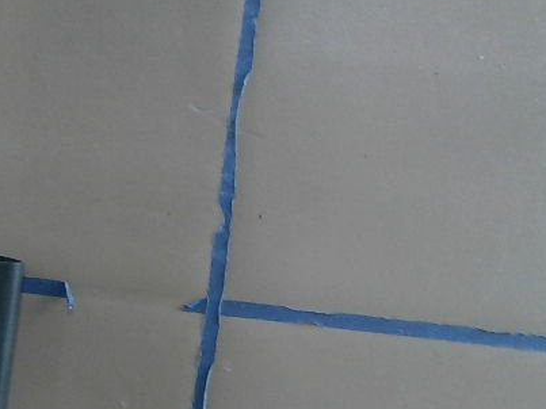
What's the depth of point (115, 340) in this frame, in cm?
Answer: 36.9 centimeters
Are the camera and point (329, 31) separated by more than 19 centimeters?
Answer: yep
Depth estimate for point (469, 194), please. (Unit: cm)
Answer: 39.1 centimeters
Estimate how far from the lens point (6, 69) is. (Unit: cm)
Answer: 37.7 centimeters
